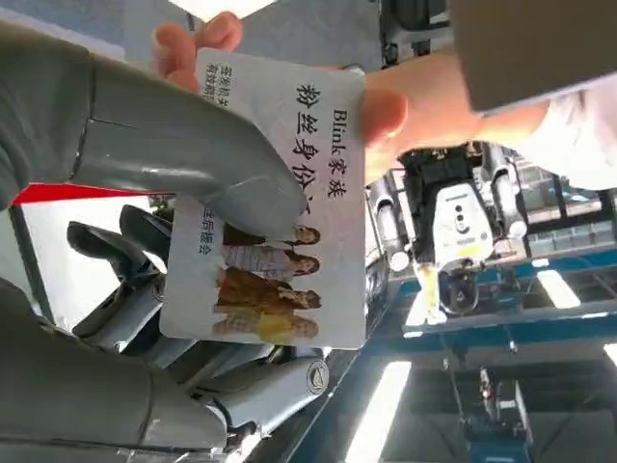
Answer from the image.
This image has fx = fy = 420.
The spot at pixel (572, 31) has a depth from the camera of 0.2 metres.
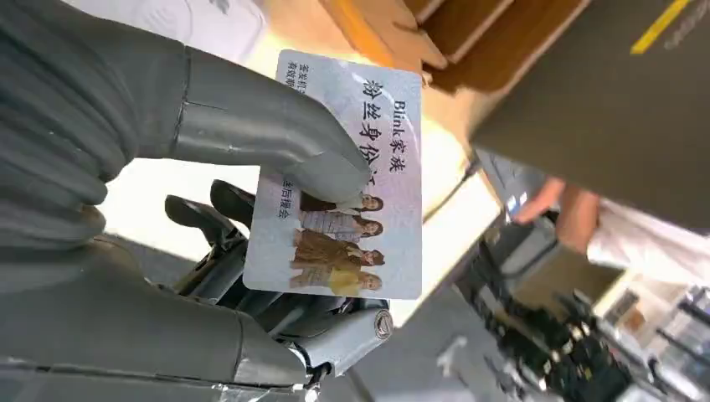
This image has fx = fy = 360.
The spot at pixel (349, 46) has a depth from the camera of 0.3 metres.
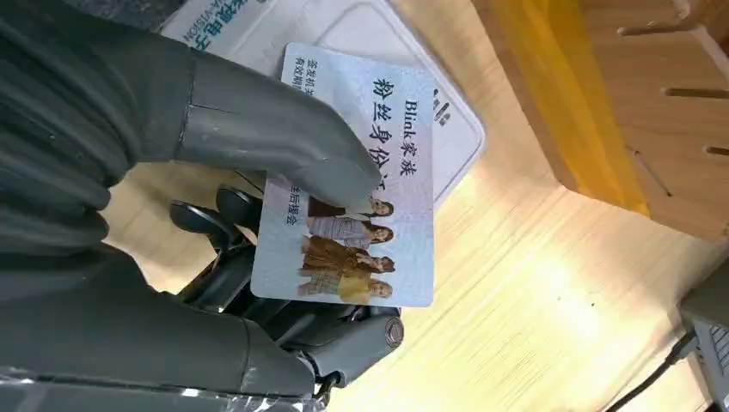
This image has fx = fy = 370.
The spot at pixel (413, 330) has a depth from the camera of 0.3 metres.
